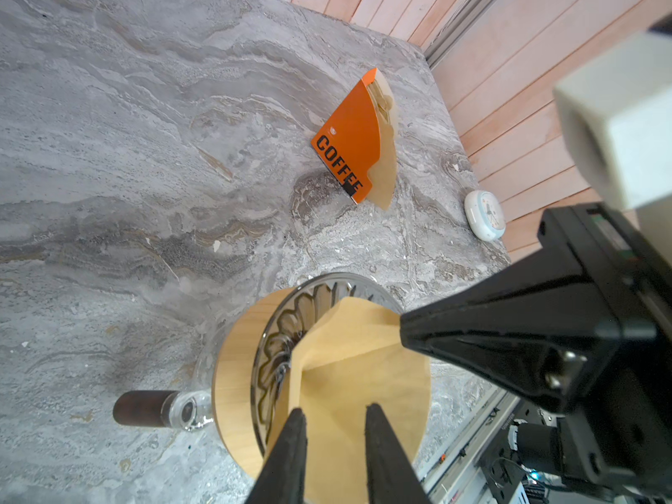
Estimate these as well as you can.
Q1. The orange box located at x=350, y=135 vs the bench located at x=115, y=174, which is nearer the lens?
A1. bench

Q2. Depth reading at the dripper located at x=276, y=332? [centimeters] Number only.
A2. 13.9

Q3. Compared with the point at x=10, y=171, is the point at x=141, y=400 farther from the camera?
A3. no

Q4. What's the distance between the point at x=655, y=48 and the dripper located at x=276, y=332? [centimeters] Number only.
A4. 15.0

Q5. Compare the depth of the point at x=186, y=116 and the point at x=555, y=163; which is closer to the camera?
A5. point at x=186, y=116

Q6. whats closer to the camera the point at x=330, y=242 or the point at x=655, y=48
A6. point at x=655, y=48

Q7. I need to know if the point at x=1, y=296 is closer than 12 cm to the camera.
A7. no

